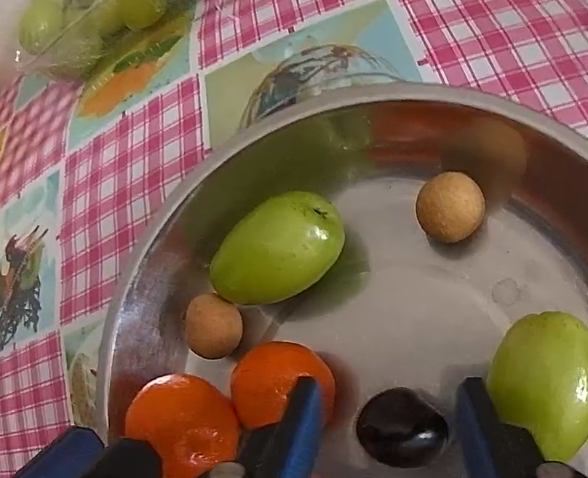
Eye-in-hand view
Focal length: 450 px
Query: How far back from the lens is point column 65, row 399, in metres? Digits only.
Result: 0.230
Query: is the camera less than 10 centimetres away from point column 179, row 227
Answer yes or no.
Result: No
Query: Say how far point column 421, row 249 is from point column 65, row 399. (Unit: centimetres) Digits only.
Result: 21.8
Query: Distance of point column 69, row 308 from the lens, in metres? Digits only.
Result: 0.247
